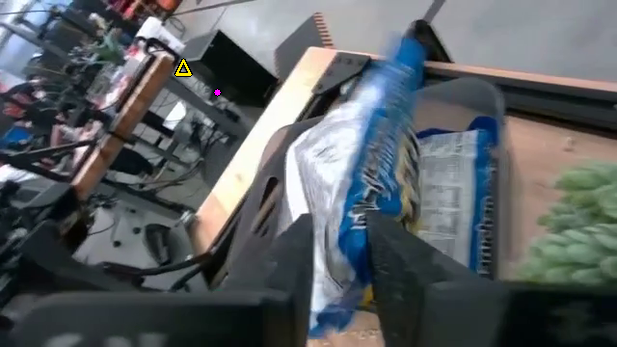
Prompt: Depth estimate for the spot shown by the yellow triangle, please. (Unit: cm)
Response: 228.1

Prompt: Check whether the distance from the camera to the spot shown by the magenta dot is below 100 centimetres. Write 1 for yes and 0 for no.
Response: 0

